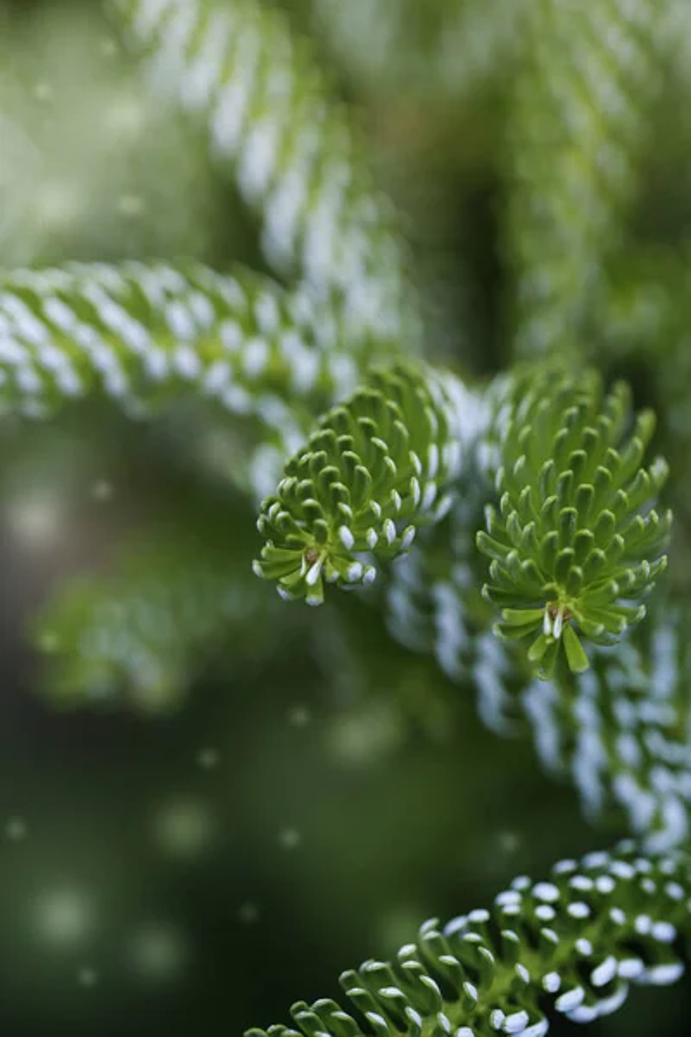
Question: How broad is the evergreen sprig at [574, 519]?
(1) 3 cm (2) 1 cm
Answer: 1

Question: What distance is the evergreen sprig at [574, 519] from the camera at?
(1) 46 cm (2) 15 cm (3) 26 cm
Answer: 3

